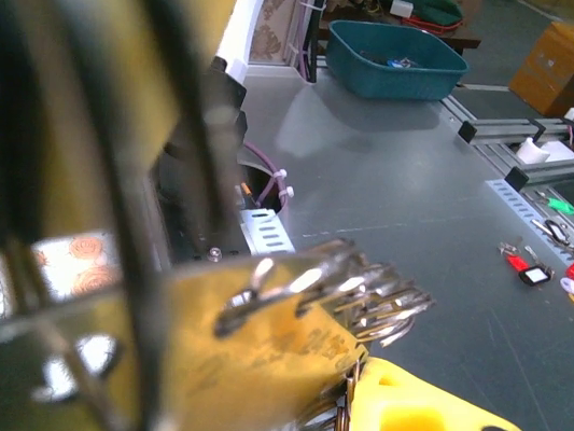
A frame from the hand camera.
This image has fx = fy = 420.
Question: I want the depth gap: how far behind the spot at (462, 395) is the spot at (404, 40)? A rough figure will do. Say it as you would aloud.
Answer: Four hundred sixty-nine millimetres.

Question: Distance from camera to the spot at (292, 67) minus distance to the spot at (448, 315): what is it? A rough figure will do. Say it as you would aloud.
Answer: Three hundred eight millimetres.

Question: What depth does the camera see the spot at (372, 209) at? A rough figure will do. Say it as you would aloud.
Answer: Four hundred ninety-four millimetres.

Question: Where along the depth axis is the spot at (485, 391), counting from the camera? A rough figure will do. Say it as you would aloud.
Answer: Three hundred fifty millimetres.

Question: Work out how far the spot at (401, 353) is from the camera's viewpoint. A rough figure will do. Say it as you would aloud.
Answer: Three hundred fifty-nine millimetres.

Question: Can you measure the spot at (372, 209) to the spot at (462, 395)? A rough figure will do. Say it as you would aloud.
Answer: Two hundred twenty-five millimetres.

